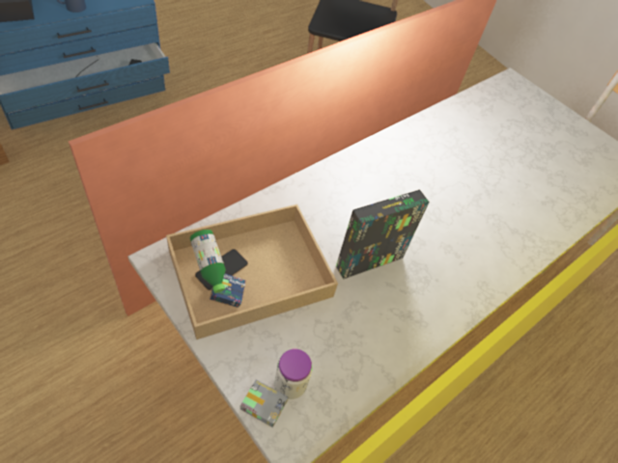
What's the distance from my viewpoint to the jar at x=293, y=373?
1.19 m.
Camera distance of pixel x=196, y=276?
1.45 m.
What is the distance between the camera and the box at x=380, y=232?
1.39 m.
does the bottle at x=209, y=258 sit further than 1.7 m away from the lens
No.
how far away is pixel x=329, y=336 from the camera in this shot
1.40 m.
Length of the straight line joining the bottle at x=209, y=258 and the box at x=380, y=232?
0.46 m.
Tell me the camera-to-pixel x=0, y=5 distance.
2.23 m.
